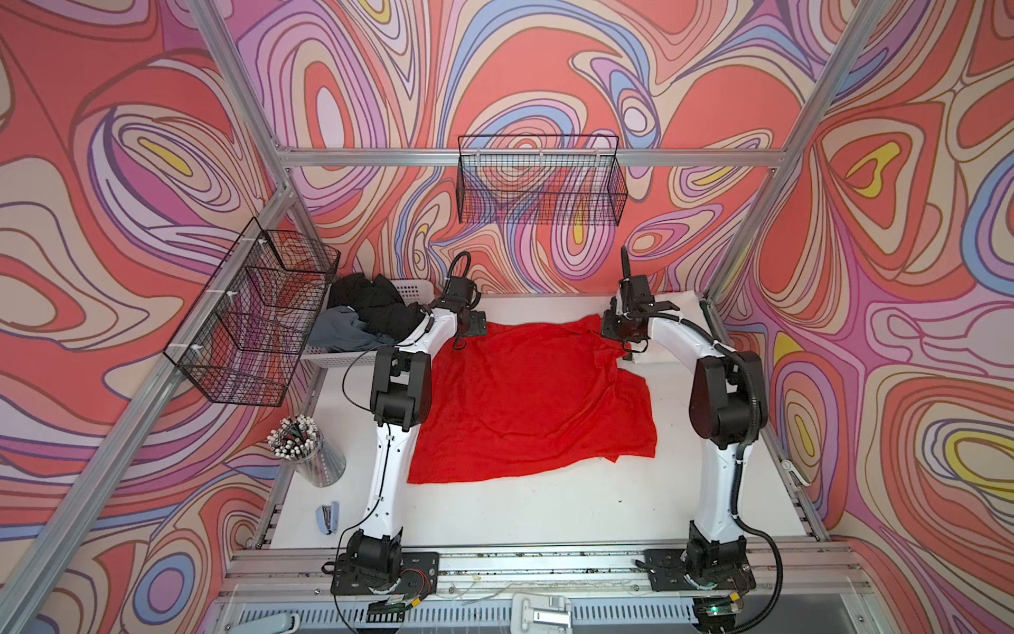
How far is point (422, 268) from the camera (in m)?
1.209
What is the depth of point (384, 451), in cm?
65.7
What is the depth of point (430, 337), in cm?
73.0
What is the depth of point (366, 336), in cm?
100.9
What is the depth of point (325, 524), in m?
0.783
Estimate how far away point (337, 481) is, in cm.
86.2
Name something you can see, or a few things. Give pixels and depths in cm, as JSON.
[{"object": "blue stapler", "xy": [328, 516], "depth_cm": 79.9}, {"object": "grey garment in basket", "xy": [335, 329], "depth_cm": 101.3}, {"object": "black garment in basket", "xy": [381, 304], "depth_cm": 107.9}]
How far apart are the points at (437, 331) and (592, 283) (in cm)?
65.8
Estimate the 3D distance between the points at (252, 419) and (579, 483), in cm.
73.6
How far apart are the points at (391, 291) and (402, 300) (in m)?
0.043
